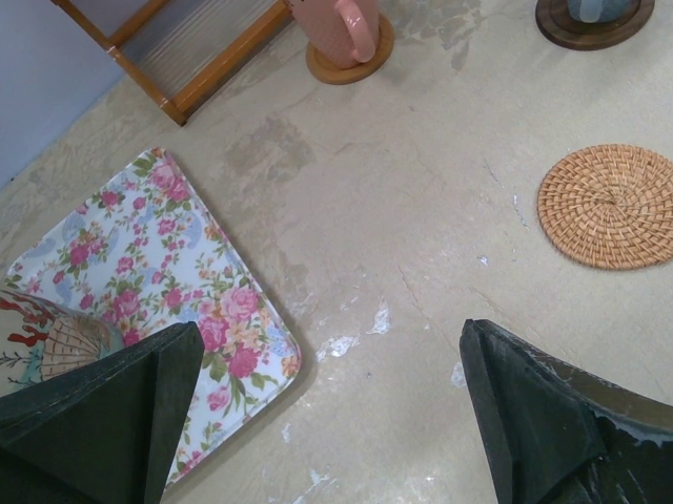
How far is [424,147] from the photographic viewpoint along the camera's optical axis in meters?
0.379

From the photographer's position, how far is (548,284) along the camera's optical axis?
0.306m

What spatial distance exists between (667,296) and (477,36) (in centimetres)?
27.1

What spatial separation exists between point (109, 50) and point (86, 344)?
31.3cm

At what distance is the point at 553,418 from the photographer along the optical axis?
0.277ft

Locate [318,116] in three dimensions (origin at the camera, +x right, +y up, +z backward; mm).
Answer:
(-17, 129, -431)

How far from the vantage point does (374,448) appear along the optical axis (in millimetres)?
305

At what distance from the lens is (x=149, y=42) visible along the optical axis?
556 millimetres

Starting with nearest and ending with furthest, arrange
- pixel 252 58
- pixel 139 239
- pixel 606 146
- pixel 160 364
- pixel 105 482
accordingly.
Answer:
pixel 105 482, pixel 160 364, pixel 606 146, pixel 139 239, pixel 252 58

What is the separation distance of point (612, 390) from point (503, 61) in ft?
1.204

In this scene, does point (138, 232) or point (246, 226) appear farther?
point (138, 232)

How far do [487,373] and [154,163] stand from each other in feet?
1.424

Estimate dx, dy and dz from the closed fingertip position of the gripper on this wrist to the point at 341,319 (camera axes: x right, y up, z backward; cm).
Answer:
(0.5, -2.6, -20.0)

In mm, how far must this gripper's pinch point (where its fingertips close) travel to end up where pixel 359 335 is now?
194

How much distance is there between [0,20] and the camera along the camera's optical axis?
0.481 m

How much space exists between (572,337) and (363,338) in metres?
0.143

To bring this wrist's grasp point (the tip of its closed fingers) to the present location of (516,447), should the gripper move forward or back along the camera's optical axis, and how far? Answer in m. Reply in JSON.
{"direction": "back", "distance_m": 0.044}

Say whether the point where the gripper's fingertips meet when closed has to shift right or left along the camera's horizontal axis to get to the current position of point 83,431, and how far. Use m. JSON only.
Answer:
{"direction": "left", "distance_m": 0.047}

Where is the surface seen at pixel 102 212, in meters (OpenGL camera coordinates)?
(-0.241, 0.041, -0.475)

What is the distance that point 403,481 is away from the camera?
0.955 ft

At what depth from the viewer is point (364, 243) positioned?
1.197ft

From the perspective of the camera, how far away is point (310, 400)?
0.332m

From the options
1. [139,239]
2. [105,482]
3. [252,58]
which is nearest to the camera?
[105,482]

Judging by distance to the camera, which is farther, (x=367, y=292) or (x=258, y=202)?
(x=258, y=202)

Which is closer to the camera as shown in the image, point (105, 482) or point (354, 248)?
point (105, 482)

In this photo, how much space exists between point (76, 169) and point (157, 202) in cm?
14.2

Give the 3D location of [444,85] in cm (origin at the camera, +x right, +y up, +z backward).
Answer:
(9.5, 14.7, -39.6)
